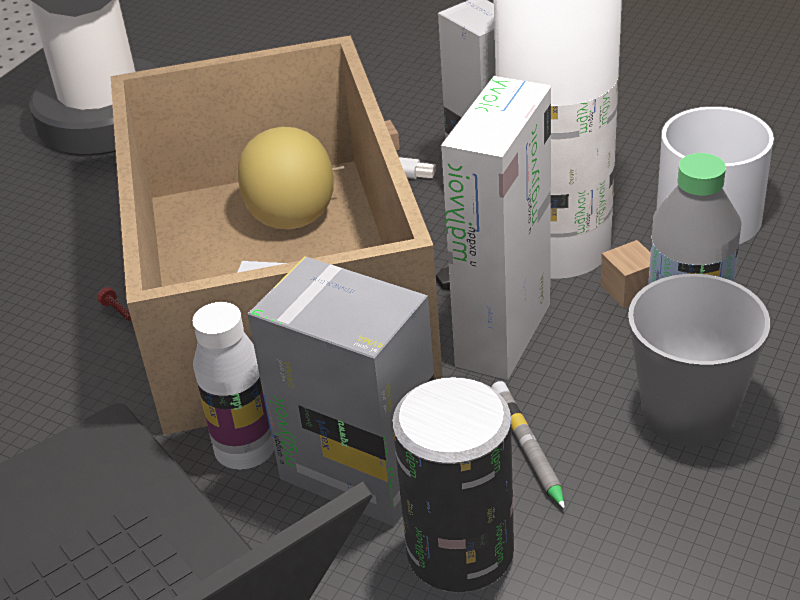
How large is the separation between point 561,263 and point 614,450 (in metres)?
0.18

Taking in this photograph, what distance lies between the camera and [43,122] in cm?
114.9

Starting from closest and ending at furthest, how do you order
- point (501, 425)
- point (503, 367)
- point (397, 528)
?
point (501, 425), point (397, 528), point (503, 367)

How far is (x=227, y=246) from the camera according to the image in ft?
3.38

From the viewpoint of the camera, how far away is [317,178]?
99.6cm

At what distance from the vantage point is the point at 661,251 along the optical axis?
846 millimetres

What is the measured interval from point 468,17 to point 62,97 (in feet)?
1.40

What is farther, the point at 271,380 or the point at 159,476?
the point at 159,476

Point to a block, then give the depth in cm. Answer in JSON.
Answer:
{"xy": [625, 271], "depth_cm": 92.4}

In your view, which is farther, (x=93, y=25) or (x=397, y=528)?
(x=93, y=25)

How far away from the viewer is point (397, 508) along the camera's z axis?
0.79m

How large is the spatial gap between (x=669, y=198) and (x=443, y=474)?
275 mm

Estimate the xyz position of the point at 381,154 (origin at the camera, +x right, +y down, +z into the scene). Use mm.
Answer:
(-13, -106, 913)

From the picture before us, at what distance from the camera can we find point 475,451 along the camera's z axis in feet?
2.22

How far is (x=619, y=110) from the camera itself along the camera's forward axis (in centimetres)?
115.1

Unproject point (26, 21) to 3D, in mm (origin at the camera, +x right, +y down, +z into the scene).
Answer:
(-961, -717, 3229)

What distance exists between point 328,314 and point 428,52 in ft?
1.94

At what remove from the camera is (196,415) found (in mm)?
868
